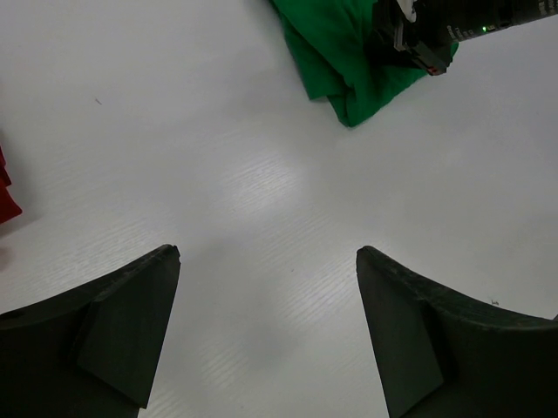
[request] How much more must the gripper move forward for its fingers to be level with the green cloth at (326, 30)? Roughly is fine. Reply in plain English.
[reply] Roughly 275 millimetres.
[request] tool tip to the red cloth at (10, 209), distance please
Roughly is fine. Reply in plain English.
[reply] It measures 196 millimetres.
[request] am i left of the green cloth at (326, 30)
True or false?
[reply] true
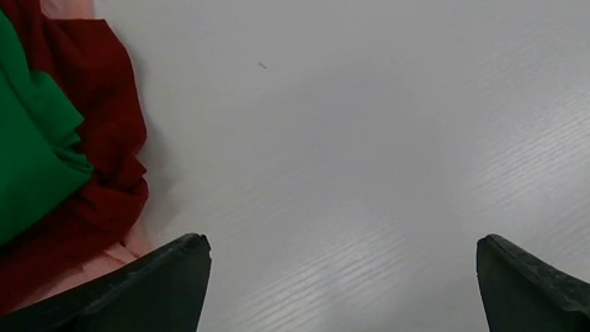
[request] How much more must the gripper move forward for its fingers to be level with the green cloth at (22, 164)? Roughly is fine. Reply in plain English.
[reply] Roughly 81 millimetres.
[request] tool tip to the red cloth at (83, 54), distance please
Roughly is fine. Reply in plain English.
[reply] It measures 269 millimetres.
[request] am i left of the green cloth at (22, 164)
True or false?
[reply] false
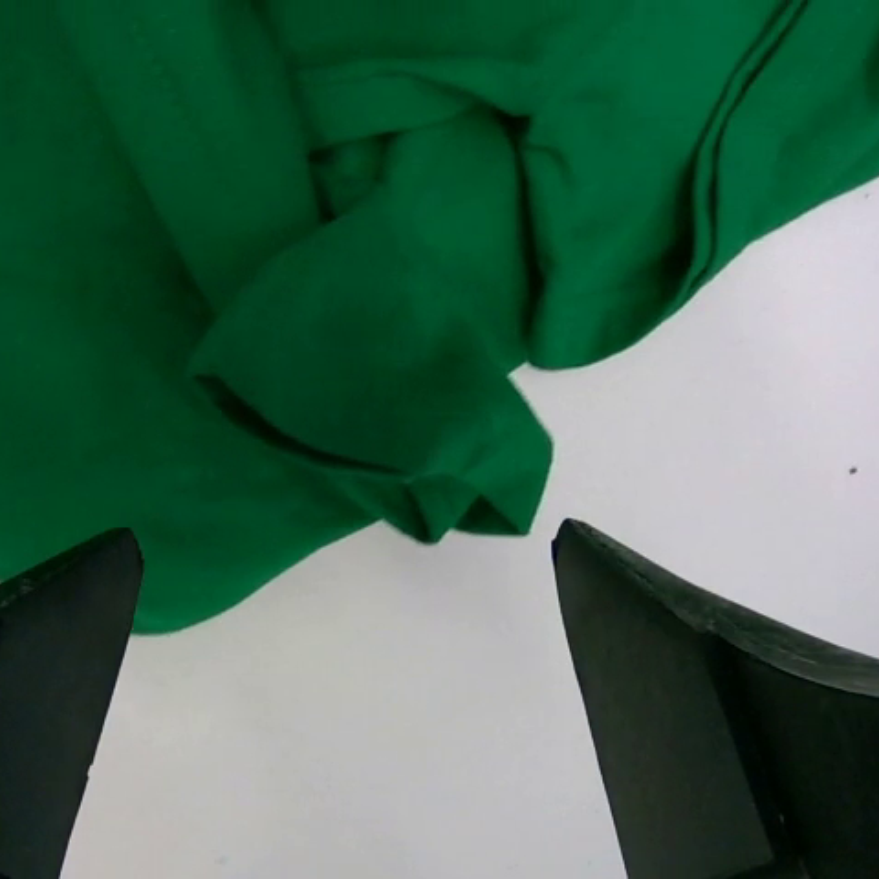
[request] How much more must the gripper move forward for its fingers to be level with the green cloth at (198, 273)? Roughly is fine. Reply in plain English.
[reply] Roughly 45 millimetres.
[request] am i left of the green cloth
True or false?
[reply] false
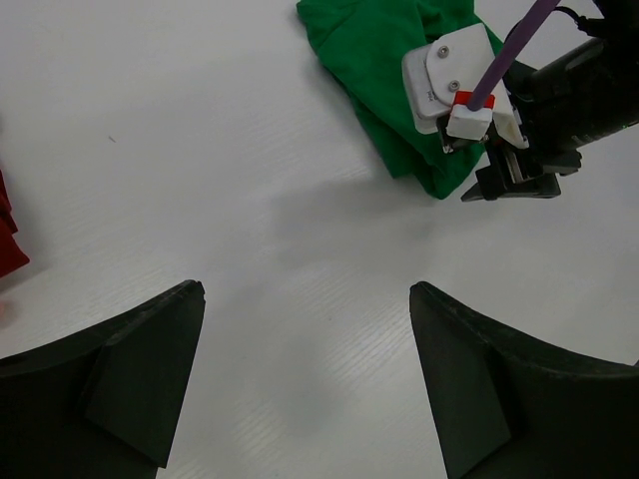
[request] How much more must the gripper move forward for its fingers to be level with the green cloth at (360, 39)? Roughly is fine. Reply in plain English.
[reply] Roughly 286 millimetres.
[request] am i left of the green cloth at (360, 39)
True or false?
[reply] true
